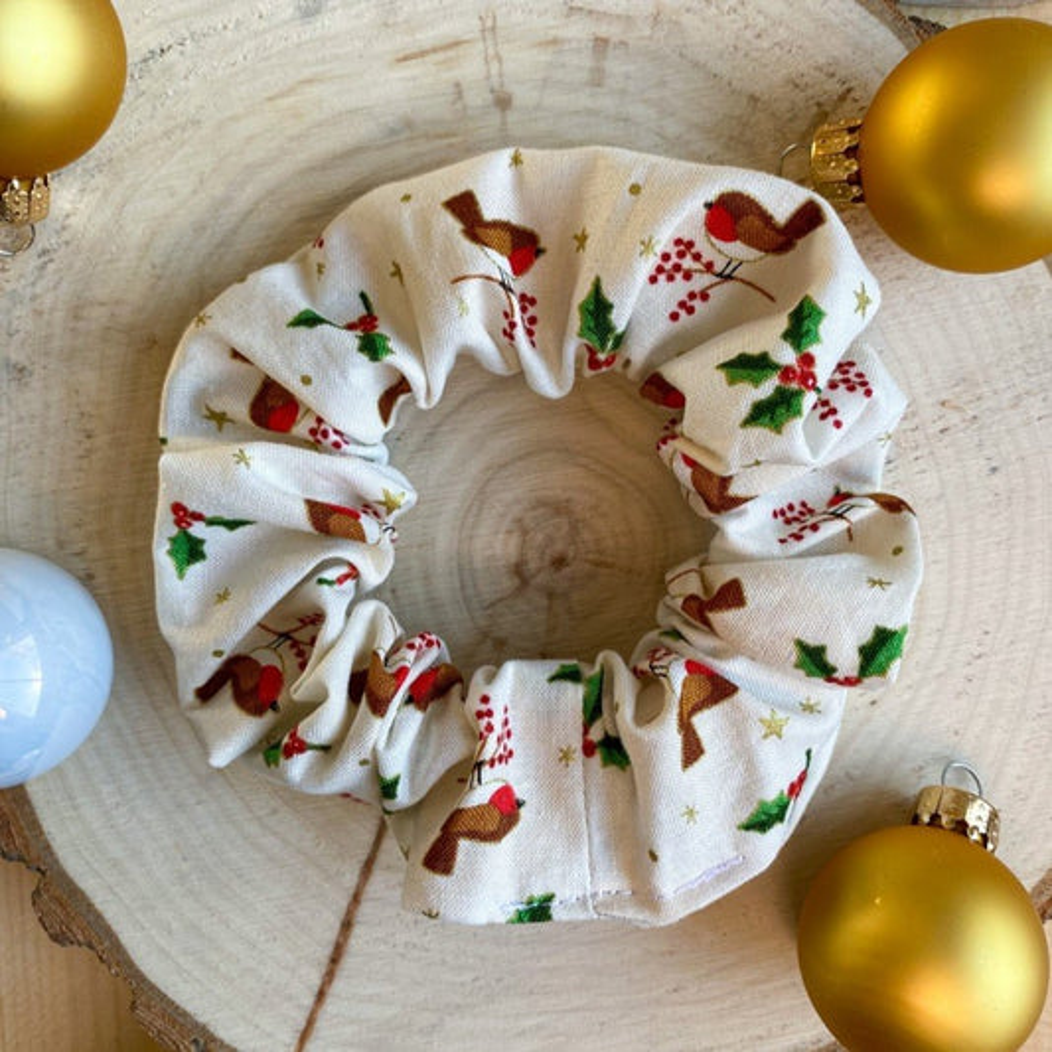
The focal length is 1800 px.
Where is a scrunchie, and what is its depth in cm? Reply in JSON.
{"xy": [725, 616], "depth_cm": 26.5}
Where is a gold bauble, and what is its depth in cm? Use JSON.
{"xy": [922, 946], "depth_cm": 25.6}
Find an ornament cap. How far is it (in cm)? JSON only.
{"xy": [960, 810], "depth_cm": 27.2}
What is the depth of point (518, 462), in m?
0.283
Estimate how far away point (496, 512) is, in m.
0.283
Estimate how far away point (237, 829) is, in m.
0.282
